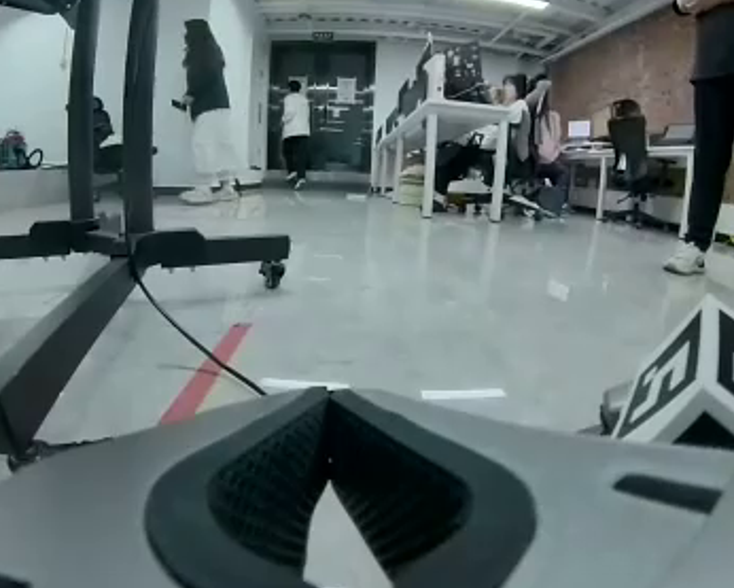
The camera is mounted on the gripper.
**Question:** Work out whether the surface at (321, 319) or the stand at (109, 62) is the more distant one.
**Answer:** the stand at (109, 62)

